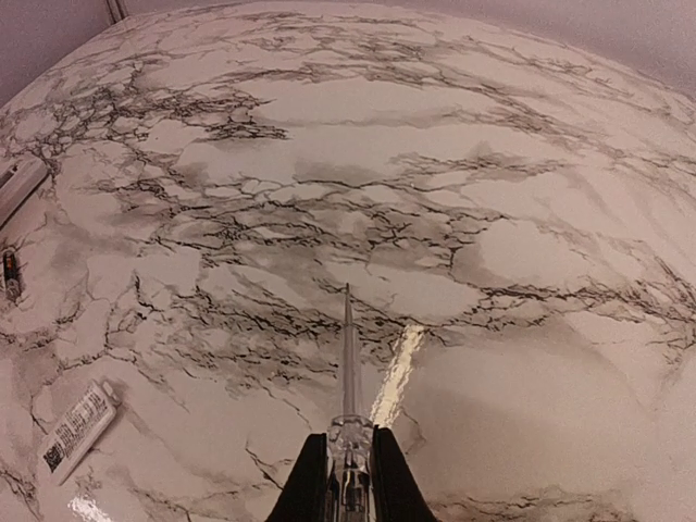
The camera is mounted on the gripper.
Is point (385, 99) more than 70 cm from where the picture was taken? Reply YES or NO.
NO
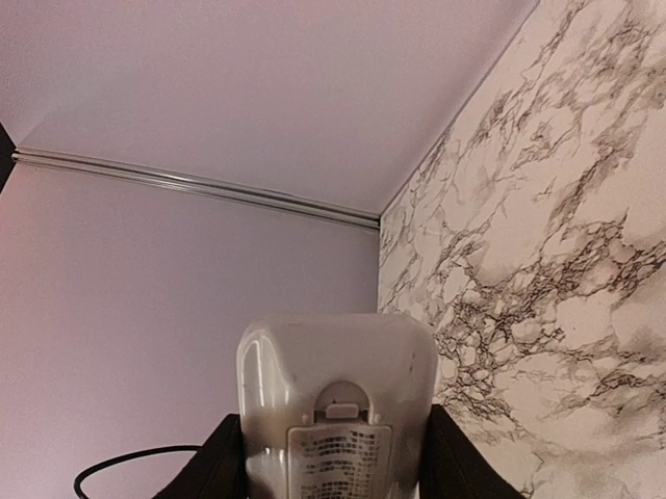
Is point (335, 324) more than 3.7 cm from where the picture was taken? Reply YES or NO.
YES
